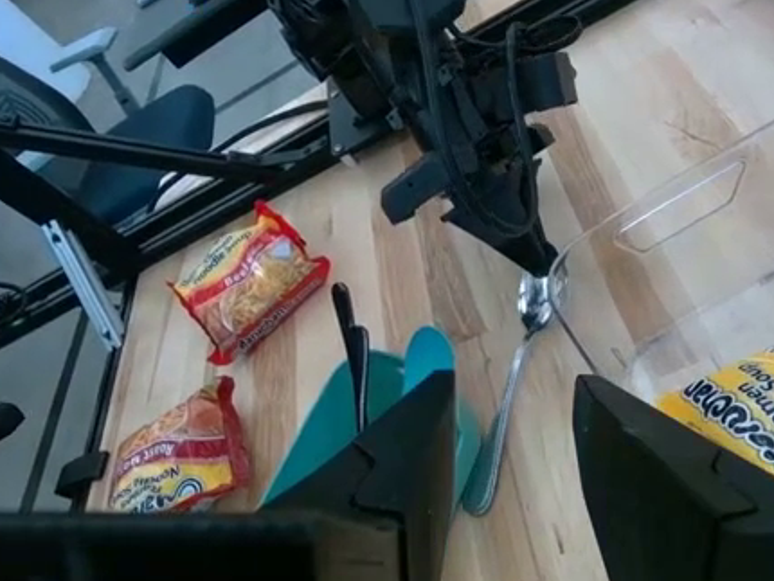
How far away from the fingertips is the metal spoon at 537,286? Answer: Roughly 31.0 cm.
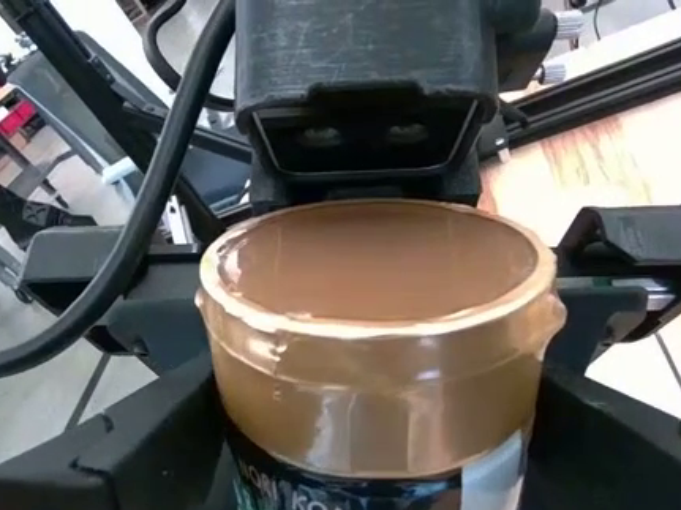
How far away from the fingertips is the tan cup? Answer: Roughly 4.0 cm.
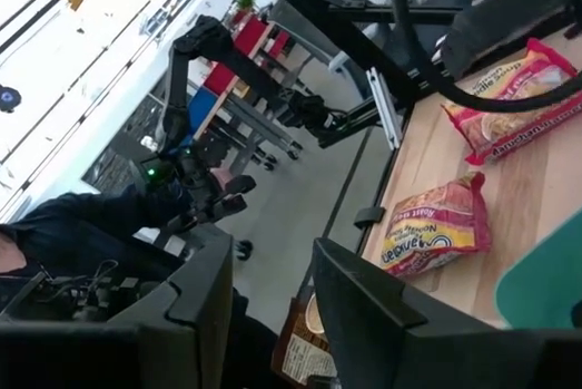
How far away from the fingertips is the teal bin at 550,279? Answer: Roughly 28.6 cm.
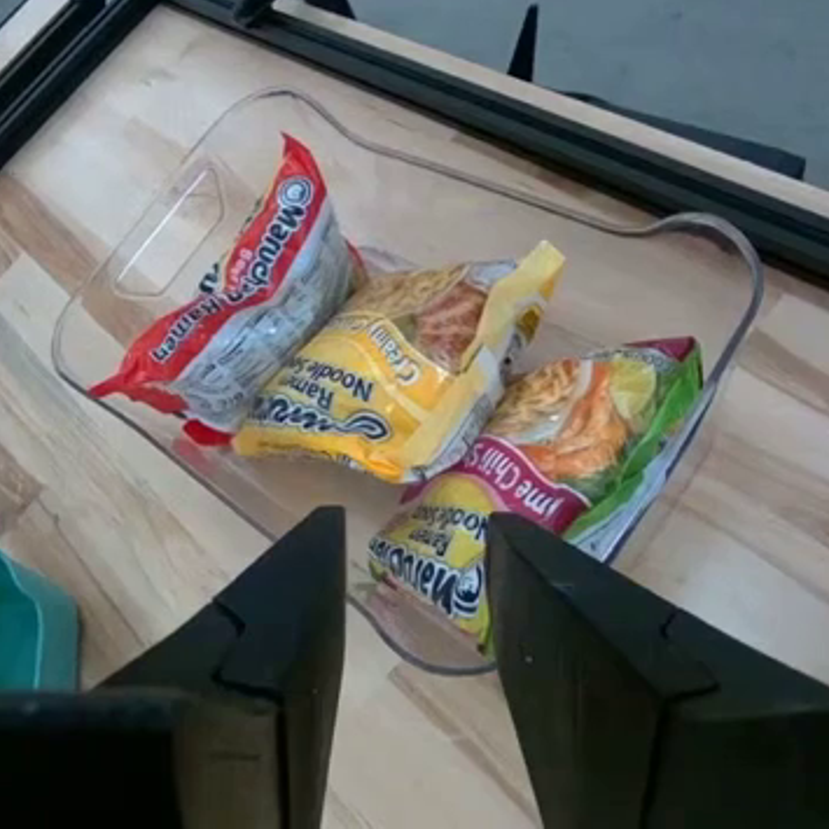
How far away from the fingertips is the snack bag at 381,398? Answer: Roughly 18.1 cm.
